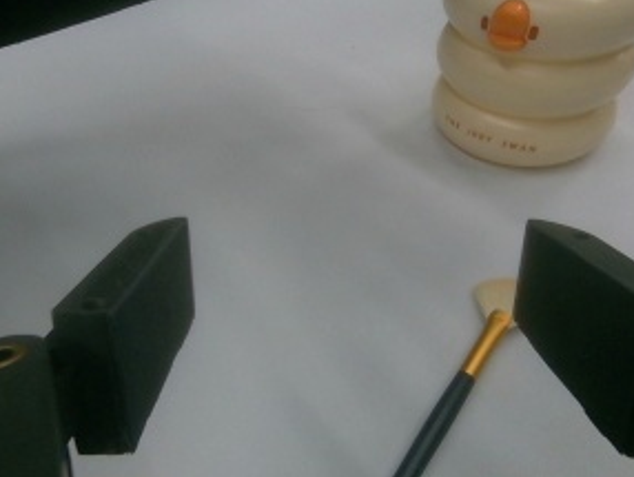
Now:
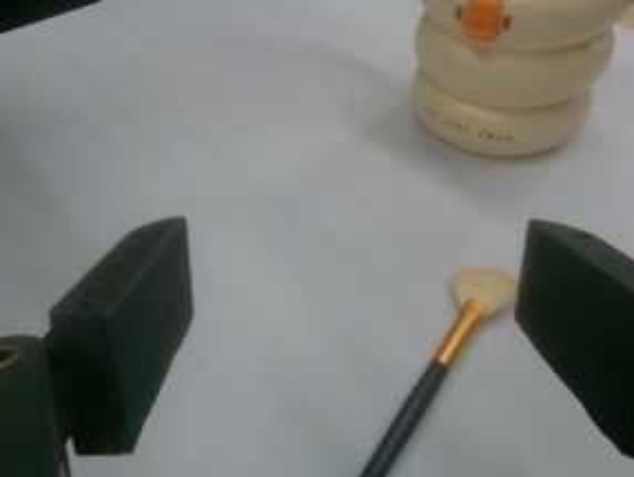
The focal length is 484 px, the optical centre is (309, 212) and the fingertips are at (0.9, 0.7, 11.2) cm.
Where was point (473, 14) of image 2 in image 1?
[499, 24]
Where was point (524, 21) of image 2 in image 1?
[550, 31]
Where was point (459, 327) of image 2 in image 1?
[486, 338]
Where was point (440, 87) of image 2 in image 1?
[462, 97]
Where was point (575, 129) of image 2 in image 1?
[598, 141]
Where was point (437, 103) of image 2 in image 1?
[460, 113]
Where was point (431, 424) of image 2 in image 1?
[457, 436]
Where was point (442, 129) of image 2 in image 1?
[464, 139]
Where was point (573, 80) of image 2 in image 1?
[597, 92]
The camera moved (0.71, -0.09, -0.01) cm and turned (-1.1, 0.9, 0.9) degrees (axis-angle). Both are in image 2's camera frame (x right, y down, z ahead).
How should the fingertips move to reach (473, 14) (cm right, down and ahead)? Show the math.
Match in image 1: (499, 24)
Lens distortion: small
Without the rotation = (499, 24) rotated by (1.1, -0.9, -0.9) degrees = (489, 11)
Shift in x = 489 - 473 = 16 px
Pixels from centre = 489 - 309 = 180 px
Depth = (focal length × move right - pixels from centre × move ahead) / shift = (484 × 0.71 - 180 × (-0.01)) / 16 = (343.64 - (-1.8)) / 16 = 345.44 / 16 = 21.6 cm
Right of the camera = (x - centre x) × depth / focal length = (473 - 309) × 21.6 / 484 = 7.3 cm
Down from the camera = (y - centre y) × depth / focal length = (14 - 212) × 21.6 / 484 = -8.8 cm
From the fingertips = (right, down, depth) - fingertips = (7.3, -8.8, 21.6) - (0.9, 0.7, 11.2) = (6.4, -9.5, 10.4) cm
Would closing now pinch that exact spot? no
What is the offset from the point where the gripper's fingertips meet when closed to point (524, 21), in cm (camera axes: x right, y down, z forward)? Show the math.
Match in image 1: (550, 31)
Lens distortion: small, but the point shifts too little to triangulate reliably
Depth by eye ≈ 21.2 cm
Right of the camera ≈ 9.5 cm
Down from the camera ≈ -8.5 cm
From the fingertips = (right, down, depth) - fingertips = (9.5, -8.5, 21.2) - (0.9, 0.7, 11.2) = (8.6, -9.2, 10.0) cm
Would closing now pinch that exact spot? no
